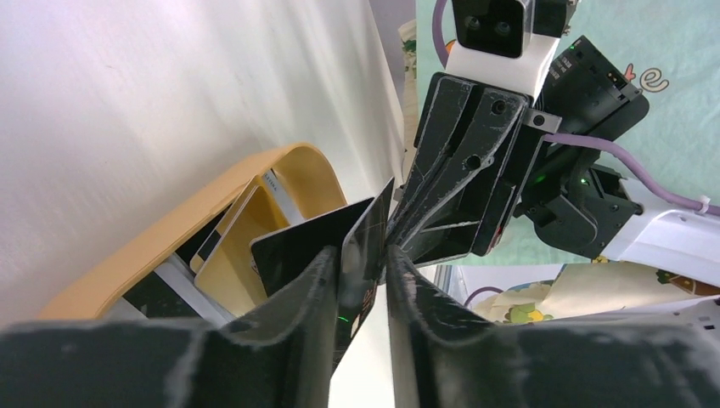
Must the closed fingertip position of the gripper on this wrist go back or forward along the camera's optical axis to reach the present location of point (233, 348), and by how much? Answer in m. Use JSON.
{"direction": "back", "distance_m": 0.116}

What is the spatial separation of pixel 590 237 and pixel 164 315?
0.306 metres

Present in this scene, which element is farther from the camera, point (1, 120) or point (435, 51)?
point (435, 51)

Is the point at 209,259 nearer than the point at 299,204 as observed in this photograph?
Yes

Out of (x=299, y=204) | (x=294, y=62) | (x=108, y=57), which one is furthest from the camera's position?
(x=294, y=62)

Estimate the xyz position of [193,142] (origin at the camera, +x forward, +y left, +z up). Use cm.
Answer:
(19.8, 9.4, 3.4)

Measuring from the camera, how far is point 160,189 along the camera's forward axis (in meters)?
0.176

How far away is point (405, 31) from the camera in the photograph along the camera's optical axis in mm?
504

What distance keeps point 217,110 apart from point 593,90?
0.807ft

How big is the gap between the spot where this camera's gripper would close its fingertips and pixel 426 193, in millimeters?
63

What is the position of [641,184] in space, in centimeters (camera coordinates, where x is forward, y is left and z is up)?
(31.4, -23.8, 1.8)

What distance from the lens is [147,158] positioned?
17.2cm

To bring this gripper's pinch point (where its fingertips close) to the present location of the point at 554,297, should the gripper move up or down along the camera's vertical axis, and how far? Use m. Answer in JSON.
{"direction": "down", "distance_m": 0.094}

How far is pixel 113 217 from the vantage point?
154 mm

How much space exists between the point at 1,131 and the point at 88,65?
4.4 centimetres

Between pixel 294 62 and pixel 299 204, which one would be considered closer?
pixel 299 204

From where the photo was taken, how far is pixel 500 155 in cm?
20.8

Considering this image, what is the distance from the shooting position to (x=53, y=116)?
139 millimetres

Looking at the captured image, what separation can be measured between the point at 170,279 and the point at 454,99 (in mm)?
167

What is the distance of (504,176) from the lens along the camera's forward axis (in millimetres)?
224

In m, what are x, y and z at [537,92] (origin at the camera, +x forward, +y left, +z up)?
(0.209, -0.098, 0.065)

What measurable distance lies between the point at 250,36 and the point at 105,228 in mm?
165

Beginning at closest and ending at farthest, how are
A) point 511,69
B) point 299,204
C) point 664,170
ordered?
1. point 511,69
2. point 299,204
3. point 664,170

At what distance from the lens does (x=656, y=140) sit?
14.91 inches

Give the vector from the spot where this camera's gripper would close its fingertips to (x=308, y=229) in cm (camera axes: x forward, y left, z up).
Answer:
(0.6, 2.2, 0.8)

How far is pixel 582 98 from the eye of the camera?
0.822 feet

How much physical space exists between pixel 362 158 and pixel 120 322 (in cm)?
37.3
